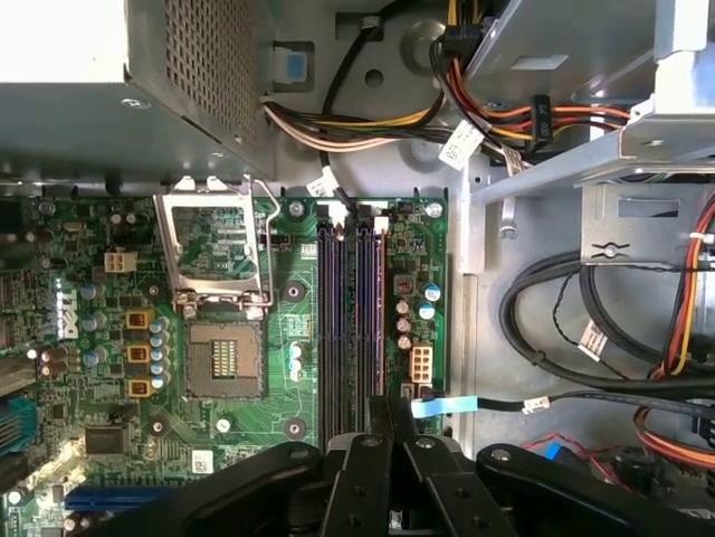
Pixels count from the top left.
### What's the distance from my viewpoint to the green board near [292, 291], in centimeters? Roughly is fine.
Roughly 24 cm.

### how far is the ram near [368, 324] from the green board near [292, 291] in real life
[centimeters] Roughly is fine.
Roughly 4 cm.

### What's the distance to the ram near [368, 324] from the camera position, in centimeters? Roughly is fine.
Roughly 23 cm.

### In this picture, how far from the camera is point [143, 109], in centimeters? Roughly is fine.
Roughly 11 cm.

